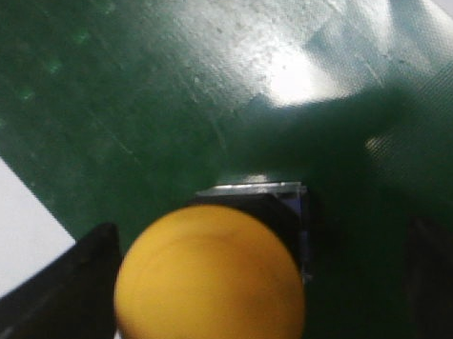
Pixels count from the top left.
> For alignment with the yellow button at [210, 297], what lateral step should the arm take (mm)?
12 left
